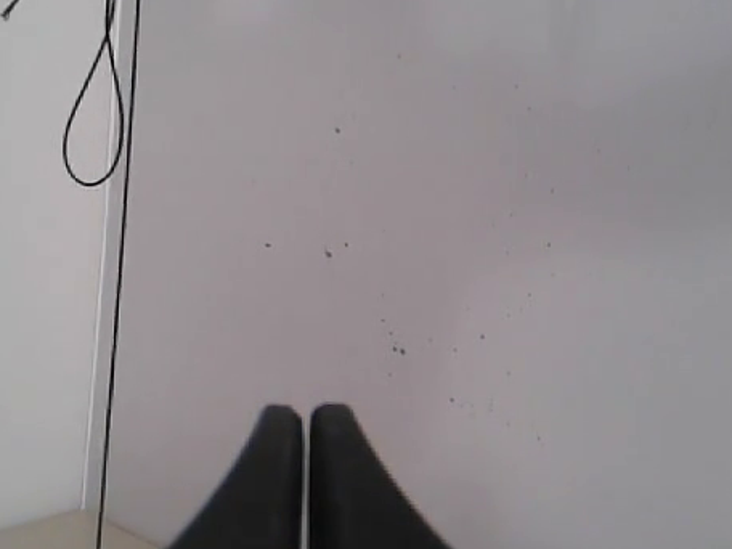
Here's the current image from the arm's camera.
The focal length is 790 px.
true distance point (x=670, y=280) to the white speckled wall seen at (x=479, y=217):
176 mm
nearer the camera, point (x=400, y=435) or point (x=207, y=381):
Point (x=400, y=435)
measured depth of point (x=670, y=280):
648 mm
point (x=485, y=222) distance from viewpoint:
740 mm
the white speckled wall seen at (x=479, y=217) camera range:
744 mm
